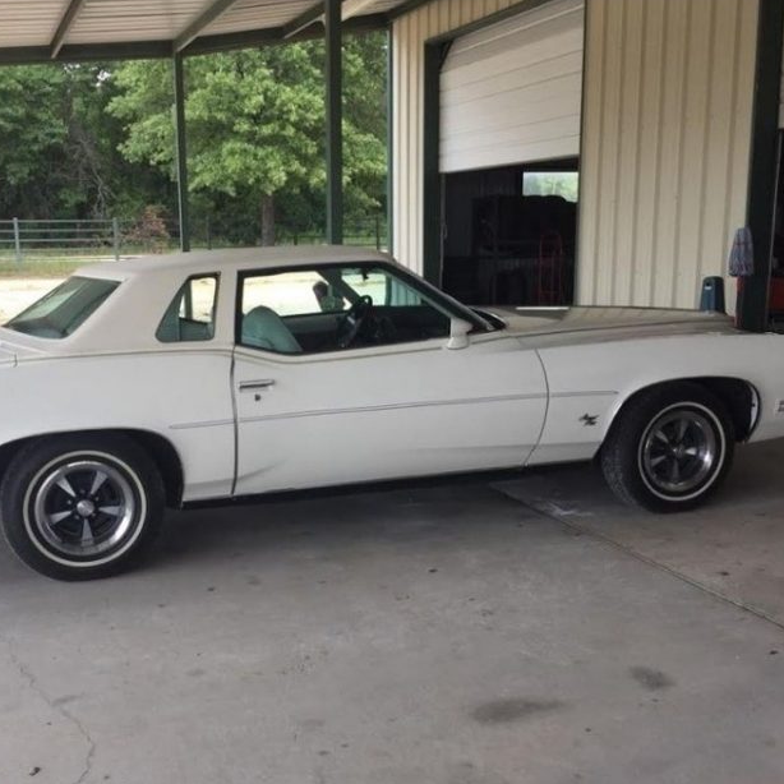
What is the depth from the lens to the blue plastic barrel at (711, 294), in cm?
894.5
